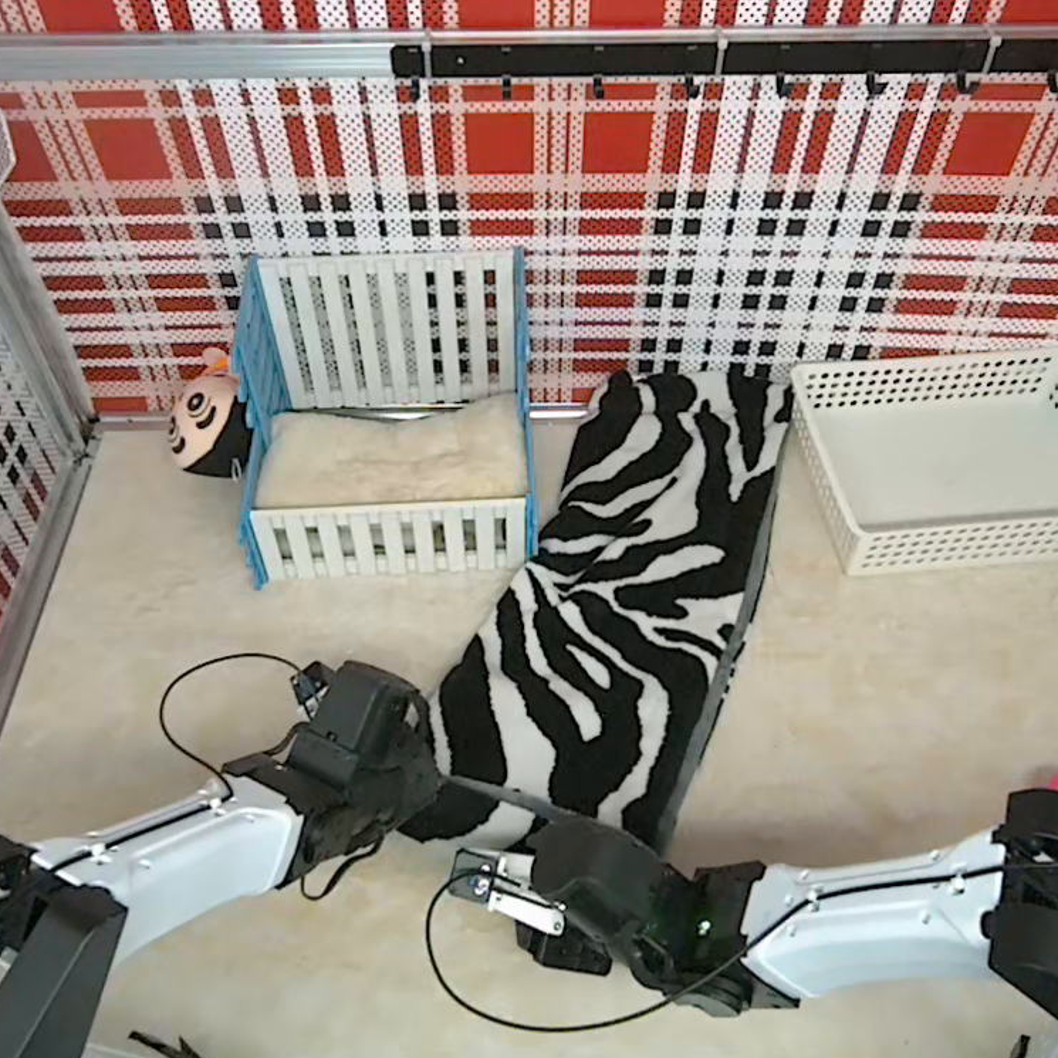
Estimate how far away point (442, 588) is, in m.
1.087
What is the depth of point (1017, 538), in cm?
106.0
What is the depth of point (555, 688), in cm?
98.0
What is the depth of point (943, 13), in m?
0.910
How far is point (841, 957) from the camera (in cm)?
56.7
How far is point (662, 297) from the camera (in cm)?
118.2
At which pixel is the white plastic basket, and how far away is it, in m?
(1043, 476), 1.182 m
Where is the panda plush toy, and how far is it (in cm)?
(208, 429), 111.2 cm
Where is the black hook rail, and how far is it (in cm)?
(973, 60), 89.9 cm
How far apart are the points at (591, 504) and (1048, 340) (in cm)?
56.2
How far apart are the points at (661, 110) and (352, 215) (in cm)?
33.3
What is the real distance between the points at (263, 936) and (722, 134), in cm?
84.1
